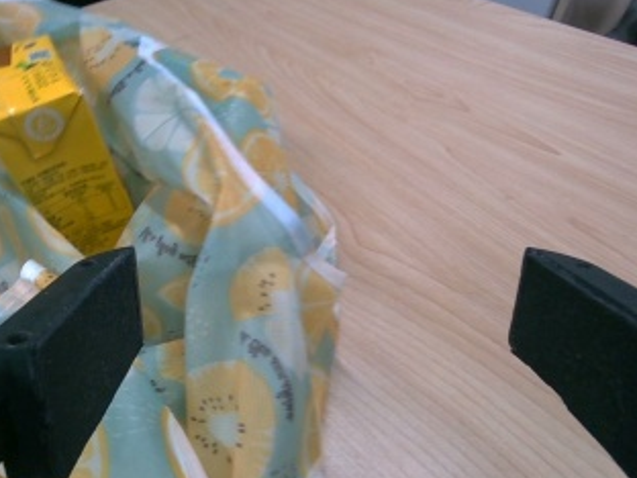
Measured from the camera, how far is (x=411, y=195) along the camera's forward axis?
28.6 centimetres

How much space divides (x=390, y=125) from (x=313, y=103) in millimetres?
66

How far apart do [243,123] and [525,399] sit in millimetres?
176

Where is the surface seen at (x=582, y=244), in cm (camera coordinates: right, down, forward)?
(15.0, 0.3, 26.2)

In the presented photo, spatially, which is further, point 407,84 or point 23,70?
point 407,84

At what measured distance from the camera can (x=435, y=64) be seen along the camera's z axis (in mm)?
395

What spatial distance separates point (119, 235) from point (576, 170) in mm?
288

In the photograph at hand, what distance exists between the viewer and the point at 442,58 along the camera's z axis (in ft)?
1.32

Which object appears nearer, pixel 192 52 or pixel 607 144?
pixel 607 144

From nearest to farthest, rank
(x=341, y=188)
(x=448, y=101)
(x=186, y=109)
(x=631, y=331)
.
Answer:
(x=631, y=331)
(x=186, y=109)
(x=341, y=188)
(x=448, y=101)

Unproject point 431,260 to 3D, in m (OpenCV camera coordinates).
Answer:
(0.063, 0.012, 0.252)

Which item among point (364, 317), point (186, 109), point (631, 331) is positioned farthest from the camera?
point (364, 317)

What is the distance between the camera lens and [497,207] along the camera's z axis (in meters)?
0.28

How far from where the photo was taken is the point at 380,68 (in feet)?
1.28

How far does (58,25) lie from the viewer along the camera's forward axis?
0.21m

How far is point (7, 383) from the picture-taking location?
58 millimetres

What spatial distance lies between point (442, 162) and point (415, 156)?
1.8cm

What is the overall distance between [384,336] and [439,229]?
80mm

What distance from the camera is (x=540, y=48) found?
41.3 centimetres

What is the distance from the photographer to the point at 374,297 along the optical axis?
23.6 cm

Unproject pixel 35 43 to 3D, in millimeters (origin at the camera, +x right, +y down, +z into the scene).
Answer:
(-130, -90, 194)

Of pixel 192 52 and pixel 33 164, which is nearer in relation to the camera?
pixel 33 164

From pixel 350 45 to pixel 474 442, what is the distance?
353 millimetres
